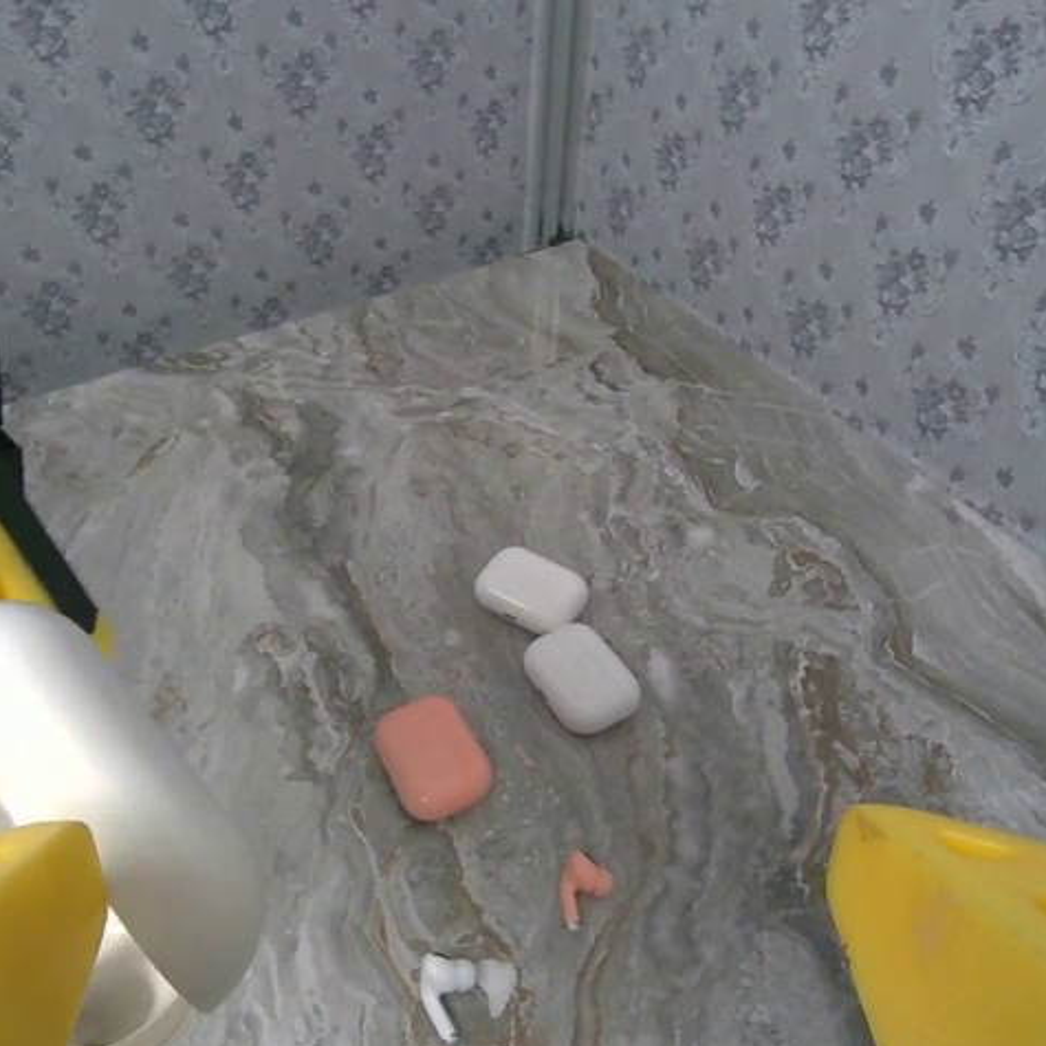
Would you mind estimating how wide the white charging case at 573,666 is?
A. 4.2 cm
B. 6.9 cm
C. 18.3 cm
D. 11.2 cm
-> A
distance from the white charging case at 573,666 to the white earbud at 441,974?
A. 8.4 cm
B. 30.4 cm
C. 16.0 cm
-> C
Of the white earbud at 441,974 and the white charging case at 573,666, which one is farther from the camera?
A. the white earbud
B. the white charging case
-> B
